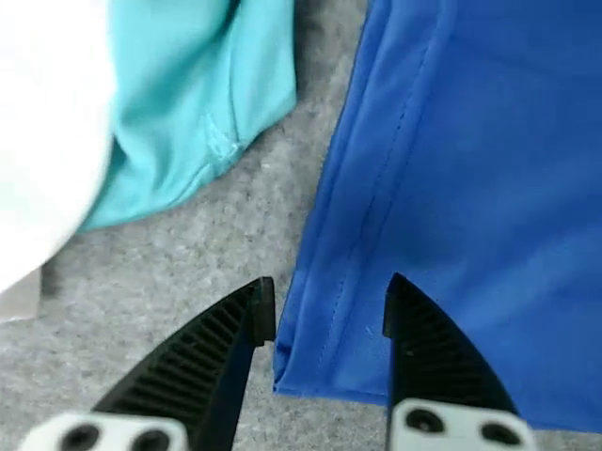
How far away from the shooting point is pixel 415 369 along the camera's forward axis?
8.9 centimetres

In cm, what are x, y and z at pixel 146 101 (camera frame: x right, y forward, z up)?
(-3.6, 10.8, 3.0)

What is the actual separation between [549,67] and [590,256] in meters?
0.064

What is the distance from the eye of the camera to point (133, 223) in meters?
0.140

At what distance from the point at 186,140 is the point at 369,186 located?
0.178 ft

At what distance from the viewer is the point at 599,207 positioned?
131 mm

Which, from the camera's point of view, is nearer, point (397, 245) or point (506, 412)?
point (506, 412)

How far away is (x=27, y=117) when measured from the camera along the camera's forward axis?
0.110m

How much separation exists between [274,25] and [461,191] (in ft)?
0.239

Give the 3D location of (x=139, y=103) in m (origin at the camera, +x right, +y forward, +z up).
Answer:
(-0.038, 0.108, 0.029)

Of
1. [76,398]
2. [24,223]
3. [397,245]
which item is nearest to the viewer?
[24,223]

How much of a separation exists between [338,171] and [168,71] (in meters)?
0.053

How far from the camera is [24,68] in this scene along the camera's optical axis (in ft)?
0.348

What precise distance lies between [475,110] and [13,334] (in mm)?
177

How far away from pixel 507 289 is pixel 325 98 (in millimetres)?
87

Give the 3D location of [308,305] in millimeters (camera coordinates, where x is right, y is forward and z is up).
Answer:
(6, 146, -29)

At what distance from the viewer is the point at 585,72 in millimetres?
115

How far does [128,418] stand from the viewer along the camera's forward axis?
7.6cm

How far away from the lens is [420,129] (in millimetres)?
122

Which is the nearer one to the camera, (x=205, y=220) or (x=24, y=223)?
(x=24, y=223)

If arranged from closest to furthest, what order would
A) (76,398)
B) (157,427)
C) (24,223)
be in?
1. (157,427)
2. (24,223)
3. (76,398)

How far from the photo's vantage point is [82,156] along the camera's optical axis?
112 millimetres

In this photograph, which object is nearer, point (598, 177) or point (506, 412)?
point (506, 412)
